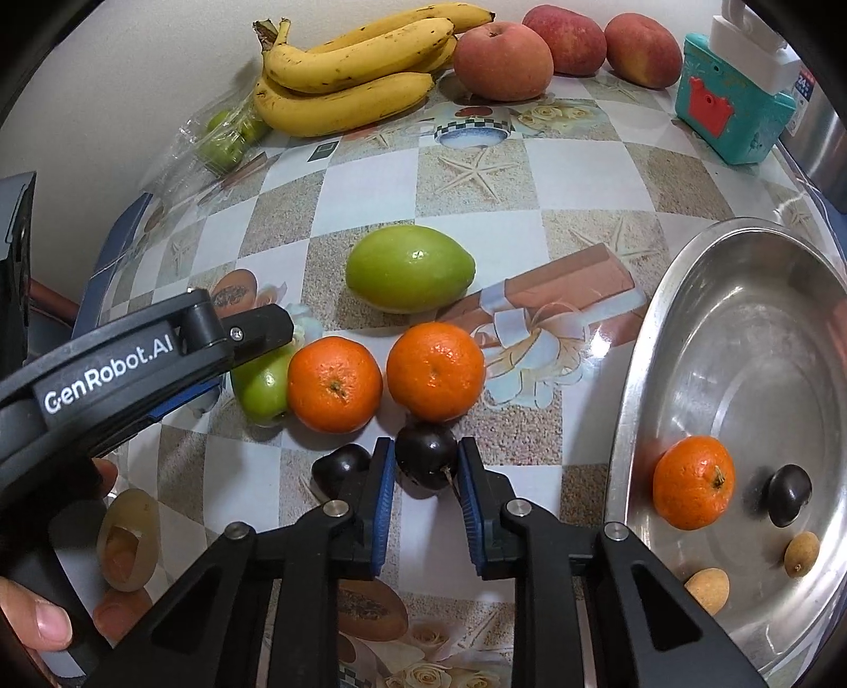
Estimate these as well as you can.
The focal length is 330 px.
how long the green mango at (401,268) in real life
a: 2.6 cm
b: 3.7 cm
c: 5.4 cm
c
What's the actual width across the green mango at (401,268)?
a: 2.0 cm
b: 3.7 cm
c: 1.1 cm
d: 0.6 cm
b
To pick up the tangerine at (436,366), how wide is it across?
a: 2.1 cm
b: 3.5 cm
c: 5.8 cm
b
